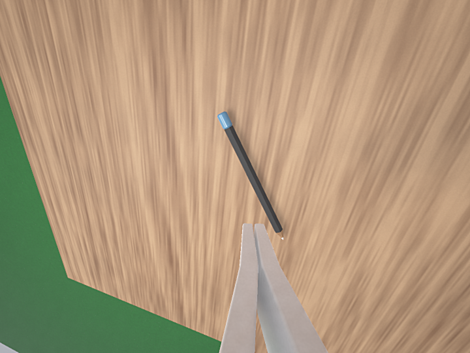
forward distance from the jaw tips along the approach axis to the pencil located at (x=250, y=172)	8.7 centimeters
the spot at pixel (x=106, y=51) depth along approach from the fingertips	12.6 centimeters
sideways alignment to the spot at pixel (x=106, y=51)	left: 11.1 centimeters
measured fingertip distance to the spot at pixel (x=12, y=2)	28.2 centimeters
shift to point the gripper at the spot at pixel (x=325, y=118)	right: 5.6 centimeters and up: 4.6 centimeters
